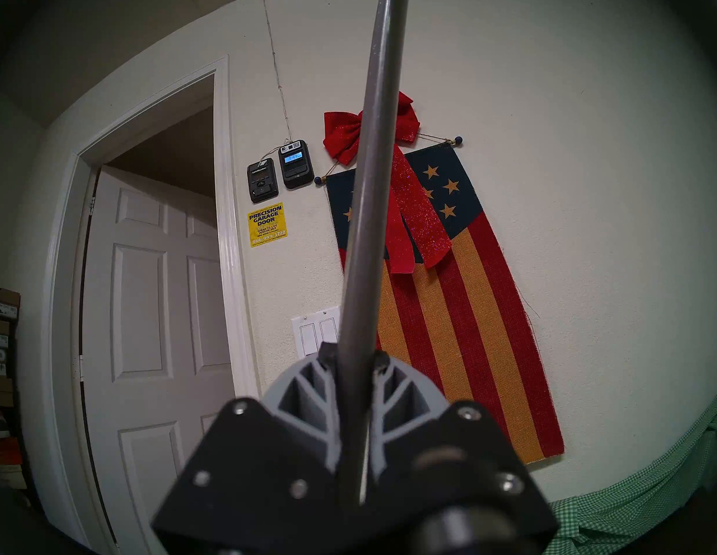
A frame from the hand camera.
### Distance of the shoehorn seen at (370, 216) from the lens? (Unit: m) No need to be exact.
0.11

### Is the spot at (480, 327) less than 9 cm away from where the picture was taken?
nope

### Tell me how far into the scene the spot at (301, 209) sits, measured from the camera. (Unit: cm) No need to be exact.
20

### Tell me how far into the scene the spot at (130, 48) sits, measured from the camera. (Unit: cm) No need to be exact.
33

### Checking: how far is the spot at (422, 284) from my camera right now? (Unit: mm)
169

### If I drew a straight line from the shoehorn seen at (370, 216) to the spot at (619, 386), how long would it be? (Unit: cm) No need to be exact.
17

